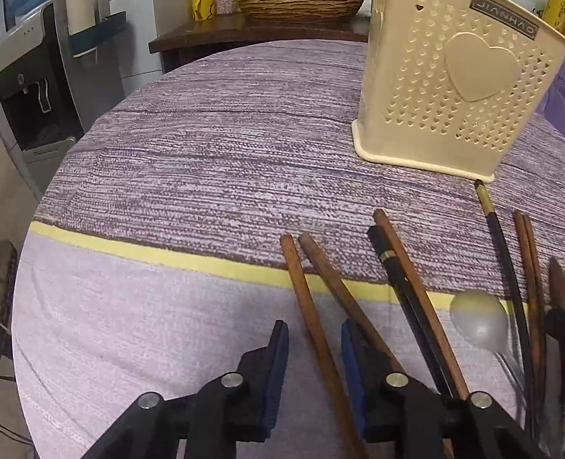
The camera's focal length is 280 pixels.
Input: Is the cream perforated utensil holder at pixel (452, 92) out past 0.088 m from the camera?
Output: Yes.
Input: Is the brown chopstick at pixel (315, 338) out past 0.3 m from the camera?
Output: No.
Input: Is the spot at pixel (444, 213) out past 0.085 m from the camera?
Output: Yes.
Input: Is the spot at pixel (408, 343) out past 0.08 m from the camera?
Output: Yes.
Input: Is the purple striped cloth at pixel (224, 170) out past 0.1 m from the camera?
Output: Yes.
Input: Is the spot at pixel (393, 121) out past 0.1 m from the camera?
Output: Yes.
